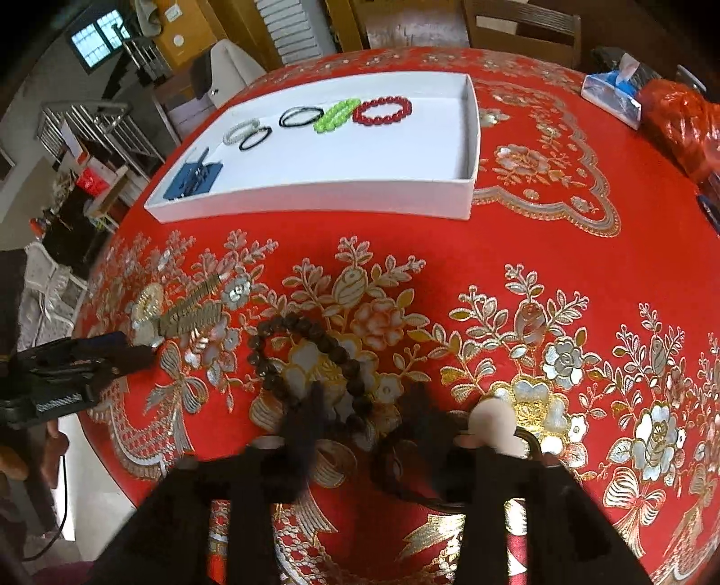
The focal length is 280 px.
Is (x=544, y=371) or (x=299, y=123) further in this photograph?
(x=299, y=123)

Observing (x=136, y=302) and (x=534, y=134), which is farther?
(x=136, y=302)

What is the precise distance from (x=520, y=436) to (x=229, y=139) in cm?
44.8

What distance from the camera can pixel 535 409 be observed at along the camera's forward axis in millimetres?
112

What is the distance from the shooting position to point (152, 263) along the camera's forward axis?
22.8cm

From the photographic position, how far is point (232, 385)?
15.3cm

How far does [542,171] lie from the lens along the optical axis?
16.5 cm

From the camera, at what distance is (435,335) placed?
0.14 m

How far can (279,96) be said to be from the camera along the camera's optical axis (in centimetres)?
26.9

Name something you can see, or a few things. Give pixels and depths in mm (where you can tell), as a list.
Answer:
- red tablecloth [540,234]: 146 mm
- window [96,38]
- blue tissue pack [612,92]
- orange plastic bag [684,126]
- metal rack [99,121]
- white tray [314,198]: 176 mm

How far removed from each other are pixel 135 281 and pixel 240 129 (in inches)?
9.95

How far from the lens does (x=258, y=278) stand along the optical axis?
0.18m

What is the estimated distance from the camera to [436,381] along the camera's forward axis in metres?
0.13

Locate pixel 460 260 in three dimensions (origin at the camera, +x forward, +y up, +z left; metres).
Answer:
(0.151, 0.034, -0.056)

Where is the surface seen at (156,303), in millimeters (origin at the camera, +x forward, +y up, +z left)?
(199, 14, 185)

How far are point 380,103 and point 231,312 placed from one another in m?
0.27

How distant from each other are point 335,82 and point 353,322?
0.30m

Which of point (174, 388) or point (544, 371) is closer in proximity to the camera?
point (544, 371)
